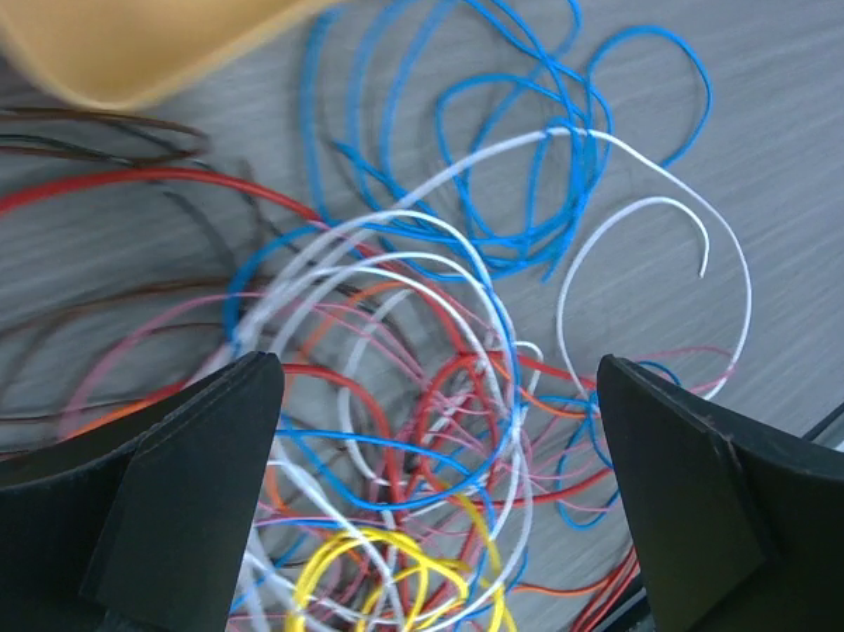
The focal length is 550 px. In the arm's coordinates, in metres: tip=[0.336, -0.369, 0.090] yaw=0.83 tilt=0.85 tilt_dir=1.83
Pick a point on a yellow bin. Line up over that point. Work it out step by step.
Yellow bin: at (110, 34)
Spot straight below the gripper: (350, 320)
Gap right in the picture: about -0.067 m
Gap up in the picture: about 0.089 m
Picture right, in the arm's axes = (cos(yaw), sin(yaw)) = (cos(0.83), sin(0.83)) = (0.675, 0.738)
Picture up, in the arm's axes = (-sin(yaw), cos(yaw)) = (-0.738, 0.675)
Move = gap right * picture right + gap up * picture up = -0.067 * (0.675, 0.738) + 0.089 * (-0.738, 0.675) = (-0.111, 0.011) m
Goal = tip + move = (0.336, -0.369) + (-0.111, 0.011) = (0.225, -0.358) m
Length of the move = sqrt((-0.111)^2 + 0.011^2) = 0.112 m
Lined up before moving (within 0.02 m)? 0.112 >= 0.02, so no
